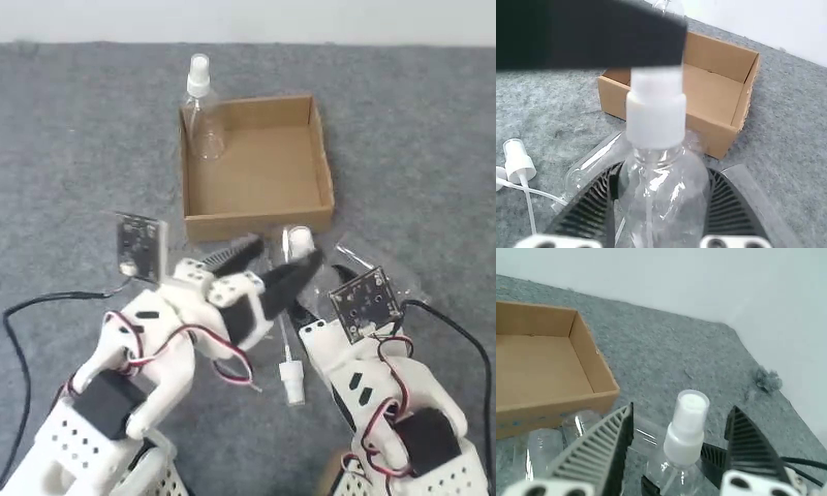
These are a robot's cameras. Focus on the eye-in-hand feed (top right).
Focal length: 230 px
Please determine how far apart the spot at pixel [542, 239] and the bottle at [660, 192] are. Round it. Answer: 5 centimeters
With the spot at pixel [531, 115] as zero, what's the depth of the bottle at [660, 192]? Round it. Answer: -18 centimeters
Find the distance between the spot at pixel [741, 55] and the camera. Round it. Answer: 34 centimeters
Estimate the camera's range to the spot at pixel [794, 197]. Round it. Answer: 23 centimeters
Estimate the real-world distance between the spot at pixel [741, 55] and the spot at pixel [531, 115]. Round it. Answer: 29 centimeters
